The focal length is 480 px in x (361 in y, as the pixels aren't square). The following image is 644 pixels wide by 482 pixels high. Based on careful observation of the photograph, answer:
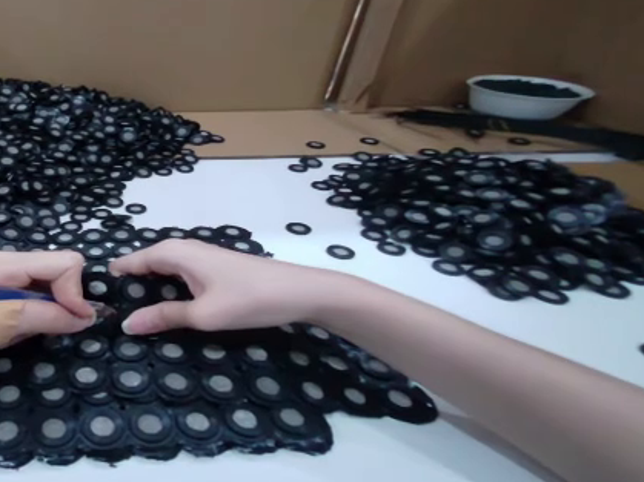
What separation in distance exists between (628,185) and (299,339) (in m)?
0.40

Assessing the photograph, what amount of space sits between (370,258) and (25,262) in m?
0.27

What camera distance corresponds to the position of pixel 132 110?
20.60 inches

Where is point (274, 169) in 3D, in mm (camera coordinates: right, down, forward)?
(-39, -95, 534)

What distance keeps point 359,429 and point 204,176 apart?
12.07 inches

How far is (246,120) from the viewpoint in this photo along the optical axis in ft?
2.17

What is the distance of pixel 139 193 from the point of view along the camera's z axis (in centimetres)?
43.3

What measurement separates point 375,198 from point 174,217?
175mm

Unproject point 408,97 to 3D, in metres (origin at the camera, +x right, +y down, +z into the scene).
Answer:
(0.109, -0.250, 0.735)

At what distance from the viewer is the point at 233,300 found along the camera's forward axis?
25.7cm

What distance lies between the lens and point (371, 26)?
2.112 feet

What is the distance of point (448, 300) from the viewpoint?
0.40 m

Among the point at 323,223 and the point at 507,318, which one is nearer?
the point at 507,318

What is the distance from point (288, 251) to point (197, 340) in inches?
5.67

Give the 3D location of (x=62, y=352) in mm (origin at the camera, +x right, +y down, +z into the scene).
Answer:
(-130, 87, 250)

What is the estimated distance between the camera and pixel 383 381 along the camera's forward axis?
0.32 metres

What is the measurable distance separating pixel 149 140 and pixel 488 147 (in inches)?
14.53

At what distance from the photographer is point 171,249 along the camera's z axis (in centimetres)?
27.2

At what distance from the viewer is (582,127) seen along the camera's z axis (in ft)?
2.48
